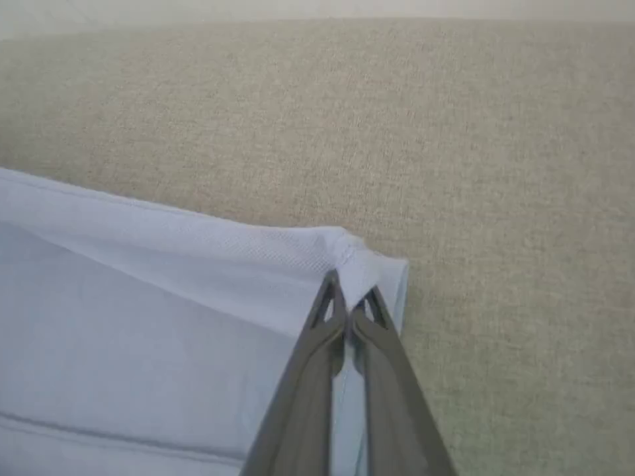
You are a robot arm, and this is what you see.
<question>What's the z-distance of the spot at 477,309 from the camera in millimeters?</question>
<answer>~139 mm</answer>
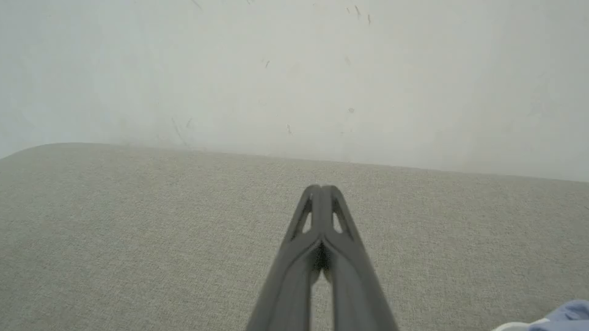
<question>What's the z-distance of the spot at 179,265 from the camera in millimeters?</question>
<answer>~292 mm</answer>
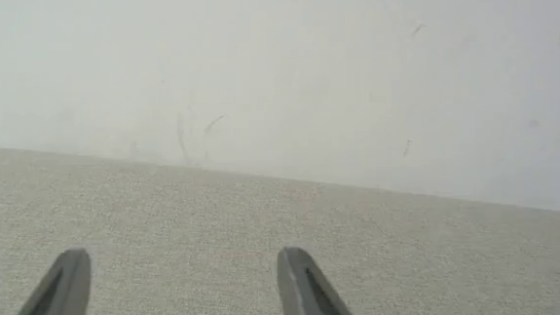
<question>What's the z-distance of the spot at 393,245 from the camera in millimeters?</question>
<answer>~362 mm</answer>
